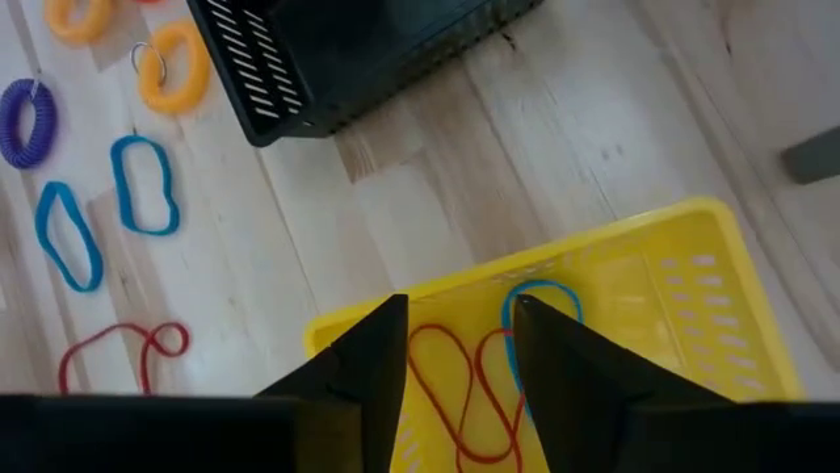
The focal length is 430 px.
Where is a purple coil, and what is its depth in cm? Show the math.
Position in the image: (24, 157)
Endpoints: (28, 79), (28, 167)
Size in the image = 167 - 79 = 88 px
True size ~ 6.0 cm
Distance = focal length * true size / size in the image = 430 * 6.0 / 88 = 29.3 cm
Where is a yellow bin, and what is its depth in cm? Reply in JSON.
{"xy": [658, 270], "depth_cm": 18.0}
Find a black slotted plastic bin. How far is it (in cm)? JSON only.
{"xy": [316, 58], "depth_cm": 23.1}
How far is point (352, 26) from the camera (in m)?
0.23
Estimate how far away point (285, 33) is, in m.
0.24
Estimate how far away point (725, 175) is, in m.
0.18
